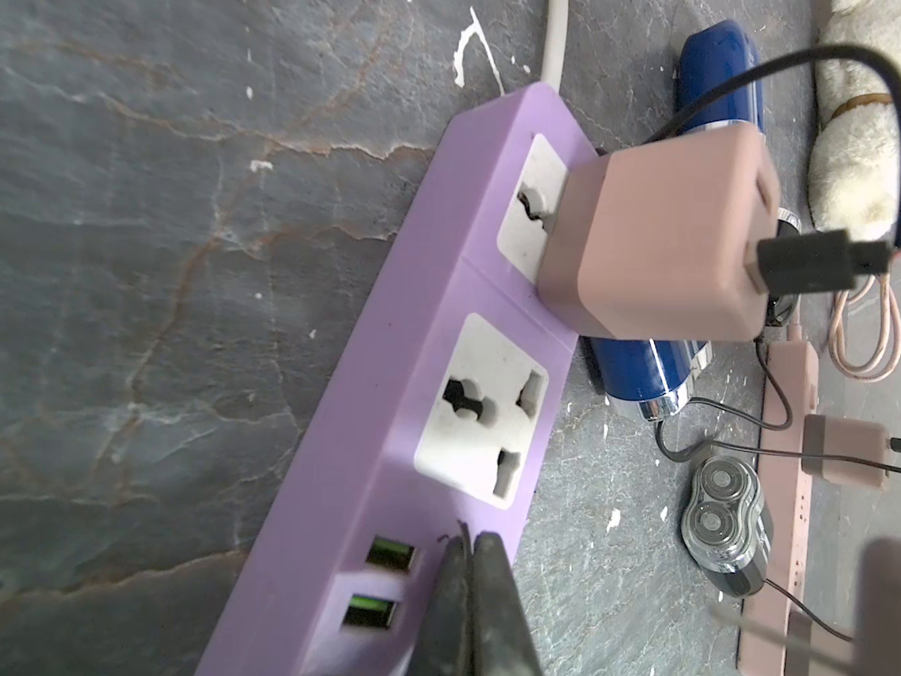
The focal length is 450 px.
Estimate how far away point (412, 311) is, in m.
0.100
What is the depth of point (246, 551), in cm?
9.7
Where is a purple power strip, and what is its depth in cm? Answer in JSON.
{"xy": [354, 498], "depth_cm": 8.5}
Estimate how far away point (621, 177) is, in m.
0.107
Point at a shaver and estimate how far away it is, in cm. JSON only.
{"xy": [724, 520], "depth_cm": 23.2}
